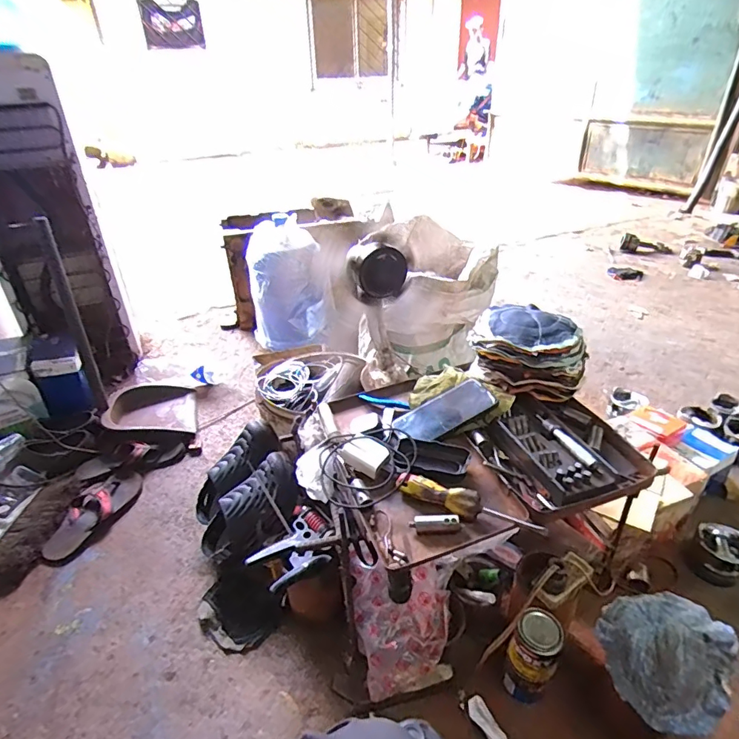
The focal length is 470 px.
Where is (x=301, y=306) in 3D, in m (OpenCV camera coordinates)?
(-0.227, -0.212, 1.592)

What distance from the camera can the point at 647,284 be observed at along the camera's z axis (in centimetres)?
212.9

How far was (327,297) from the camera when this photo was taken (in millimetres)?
1608

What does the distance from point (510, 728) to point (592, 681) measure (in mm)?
178

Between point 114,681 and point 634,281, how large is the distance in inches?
91.34

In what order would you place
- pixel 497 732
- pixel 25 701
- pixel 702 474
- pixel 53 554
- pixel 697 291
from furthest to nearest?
pixel 697 291
pixel 53 554
pixel 702 474
pixel 25 701
pixel 497 732

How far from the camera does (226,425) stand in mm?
1402

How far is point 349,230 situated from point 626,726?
1.462 metres

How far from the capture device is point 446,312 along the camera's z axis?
41.42 inches

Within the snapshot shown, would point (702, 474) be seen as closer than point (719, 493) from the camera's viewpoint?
Yes

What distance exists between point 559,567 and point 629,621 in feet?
0.362

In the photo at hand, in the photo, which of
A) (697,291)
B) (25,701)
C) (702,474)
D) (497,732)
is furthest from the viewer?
(697,291)

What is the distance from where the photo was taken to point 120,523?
110.8 cm

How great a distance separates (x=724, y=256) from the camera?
90.94 inches

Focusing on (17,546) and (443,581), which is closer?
(443,581)

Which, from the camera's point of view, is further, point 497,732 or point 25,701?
point 25,701

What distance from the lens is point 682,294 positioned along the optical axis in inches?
80.10

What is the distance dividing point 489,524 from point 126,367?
1.412m

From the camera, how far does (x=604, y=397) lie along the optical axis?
4.621 feet

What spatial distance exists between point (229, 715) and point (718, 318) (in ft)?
6.711

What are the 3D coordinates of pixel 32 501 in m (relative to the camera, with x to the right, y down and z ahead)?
(-0.814, 0.318, 1.146)

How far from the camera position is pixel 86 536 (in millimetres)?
1076

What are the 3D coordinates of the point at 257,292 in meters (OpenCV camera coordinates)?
(-0.375, -0.258, 1.585)
